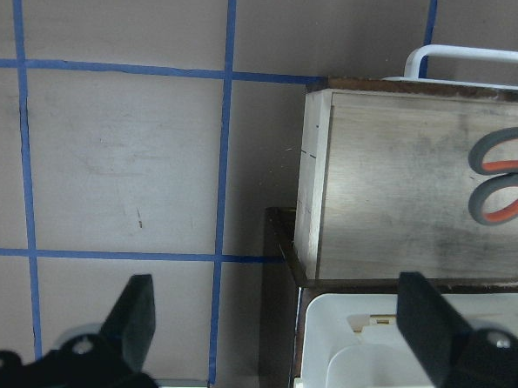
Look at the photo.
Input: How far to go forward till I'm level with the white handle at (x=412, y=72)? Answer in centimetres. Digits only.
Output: 21.3
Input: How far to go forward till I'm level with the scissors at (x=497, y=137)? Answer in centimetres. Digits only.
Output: 25.5
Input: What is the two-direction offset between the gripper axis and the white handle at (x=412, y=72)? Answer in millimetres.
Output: right: 125 and up: 87
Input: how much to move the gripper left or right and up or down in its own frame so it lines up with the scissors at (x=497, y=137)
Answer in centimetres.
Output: right: 22.9 and up: 2.7
